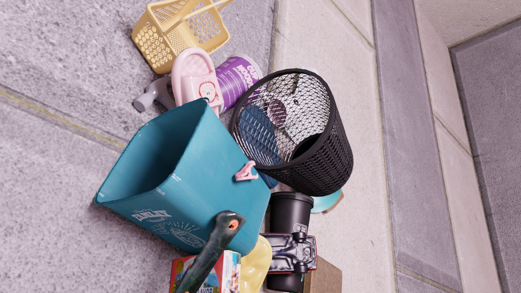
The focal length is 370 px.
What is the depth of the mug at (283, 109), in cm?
99.4
